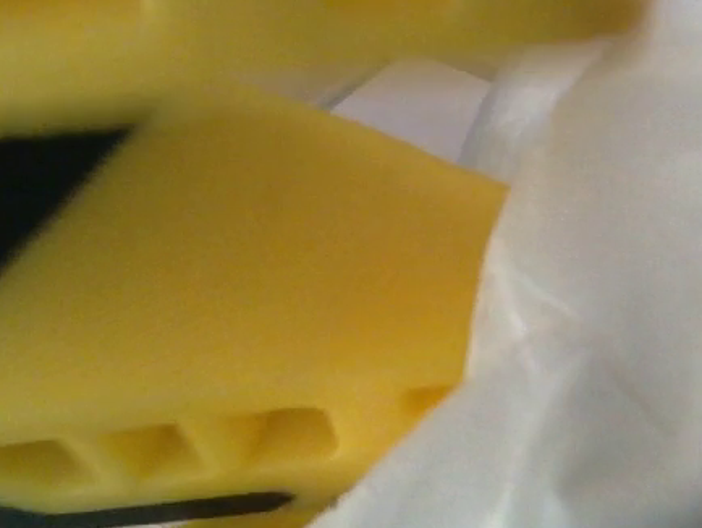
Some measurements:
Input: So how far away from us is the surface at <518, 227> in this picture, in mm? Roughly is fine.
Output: about 61 mm
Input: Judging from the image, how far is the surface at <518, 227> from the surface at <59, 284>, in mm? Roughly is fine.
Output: about 43 mm
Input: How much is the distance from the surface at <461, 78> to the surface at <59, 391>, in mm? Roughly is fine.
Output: about 732 mm
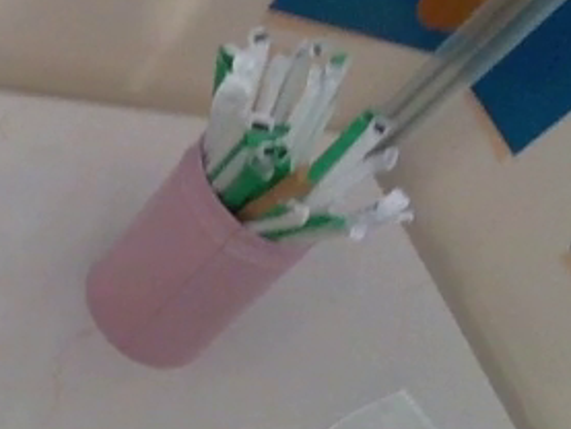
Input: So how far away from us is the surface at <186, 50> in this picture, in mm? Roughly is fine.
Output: about 748 mm
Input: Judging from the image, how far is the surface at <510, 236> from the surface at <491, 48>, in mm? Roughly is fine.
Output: about 200 mm
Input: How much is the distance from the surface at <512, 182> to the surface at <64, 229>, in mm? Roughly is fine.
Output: about 499 mm
